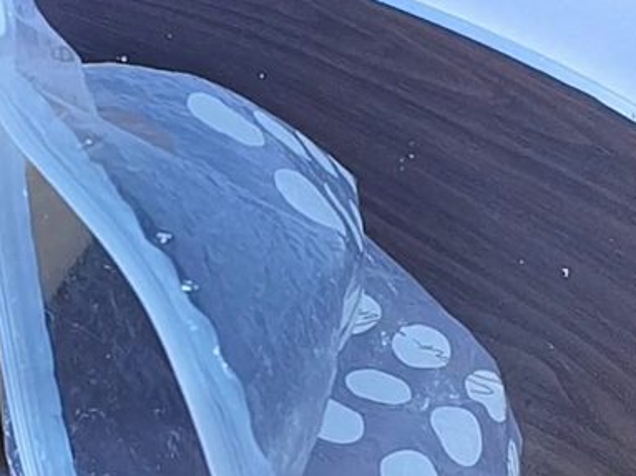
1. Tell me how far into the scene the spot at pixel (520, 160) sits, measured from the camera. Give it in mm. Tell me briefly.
That's 399 millimeters.
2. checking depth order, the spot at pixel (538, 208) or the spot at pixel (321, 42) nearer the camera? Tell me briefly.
The spot at pixel (538, 208) is the nearer one.
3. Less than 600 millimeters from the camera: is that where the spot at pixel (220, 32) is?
yep
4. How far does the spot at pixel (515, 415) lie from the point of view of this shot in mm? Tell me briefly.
It's 317 millimeters away.
